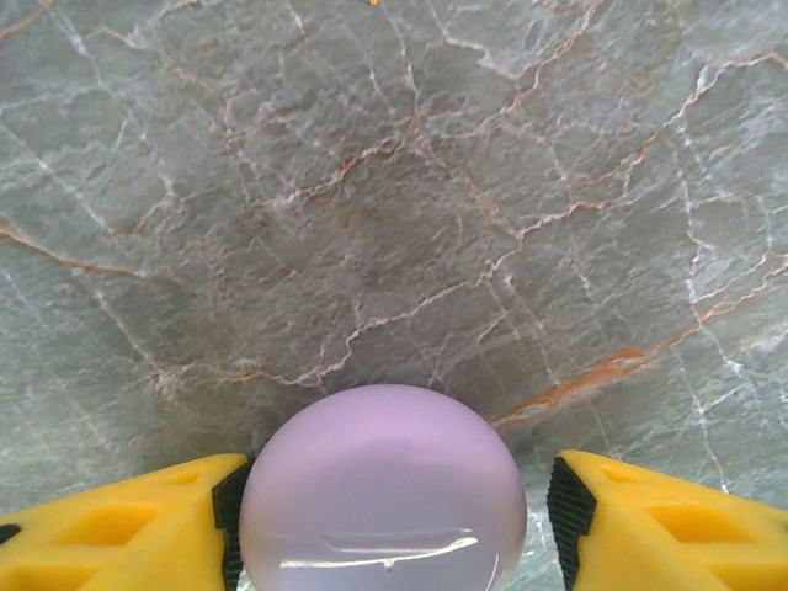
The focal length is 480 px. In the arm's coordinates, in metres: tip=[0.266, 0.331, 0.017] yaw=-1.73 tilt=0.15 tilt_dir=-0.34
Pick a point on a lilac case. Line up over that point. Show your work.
Lilac case: pixel (383, 486)
Going straight down, the gripper lands at: (400, 472)
Gap right in the image ~ -0.003 m
Gap up in the image ~ 0.012 m (measured parallel to the ground, though from here the point appears below the landing spot)
Image right, in the arm's axes = (cos(yaw), sin(yaw)) = (cos(-1.73), sin(-1.73)) = (-0.159, -0.987)
Image up, in the arm's axes = (-sin(yaw), cos(yaw)) = (0.987, -0.159)
Move = gap right * image right + gap up * image up = -0.003 * (-0.159, -0.987) + 0.012 * (0.987, -0.159) = (0.012, 0.001) m
Target = tip + move = (0.266, 0.331) + (0.012, 0.001) = (0.278, 0.332) m
Length of the move = sqrt(0.012**2 + 0.001**2) = 0.012 m
Lined up before moving (within 0.02 m)? 0.012 < 0.02, so yes
